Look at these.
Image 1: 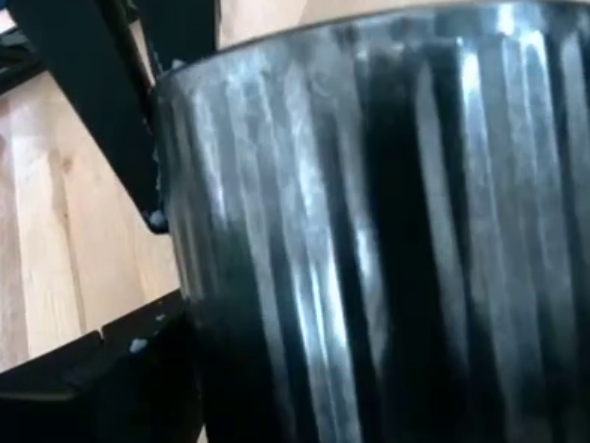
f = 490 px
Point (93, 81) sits 3 in from the camera.
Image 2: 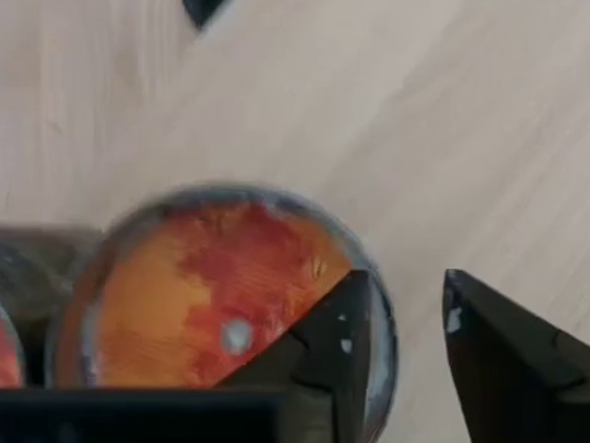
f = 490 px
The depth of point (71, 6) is 14 in.
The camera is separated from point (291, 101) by 8 in.
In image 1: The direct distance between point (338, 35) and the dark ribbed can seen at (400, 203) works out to 1 in.
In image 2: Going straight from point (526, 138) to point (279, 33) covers 4 in.
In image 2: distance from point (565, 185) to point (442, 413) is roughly 4 in
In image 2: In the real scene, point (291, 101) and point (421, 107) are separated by 2 in, point to point.
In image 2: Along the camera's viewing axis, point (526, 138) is 8 in out.
